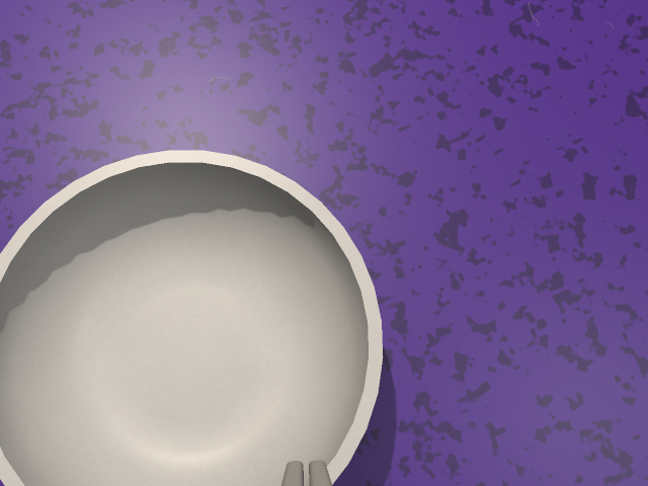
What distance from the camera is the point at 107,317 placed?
16.1cm

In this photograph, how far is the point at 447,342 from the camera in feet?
0.549

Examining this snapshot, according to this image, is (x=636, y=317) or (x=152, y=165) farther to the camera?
(x=636, y=317)

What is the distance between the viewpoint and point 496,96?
187 mm

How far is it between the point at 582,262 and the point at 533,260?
0.51 inches

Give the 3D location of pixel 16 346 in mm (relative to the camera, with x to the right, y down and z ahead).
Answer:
(-69, 23, 147)

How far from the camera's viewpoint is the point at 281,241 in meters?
0.162

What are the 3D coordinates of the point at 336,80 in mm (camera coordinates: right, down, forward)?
(3, -45, 186)

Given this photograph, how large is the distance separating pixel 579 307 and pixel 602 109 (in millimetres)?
57

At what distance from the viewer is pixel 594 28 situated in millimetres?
194

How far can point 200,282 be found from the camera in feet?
0.540

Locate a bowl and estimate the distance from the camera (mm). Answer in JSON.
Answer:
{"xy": [174, 331], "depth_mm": 161}

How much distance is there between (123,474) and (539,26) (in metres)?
0.163

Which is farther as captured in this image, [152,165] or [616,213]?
[616,213]

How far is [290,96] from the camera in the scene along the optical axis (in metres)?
0.184

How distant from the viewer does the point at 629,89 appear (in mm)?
189

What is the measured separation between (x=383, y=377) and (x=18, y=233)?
0.091 metres
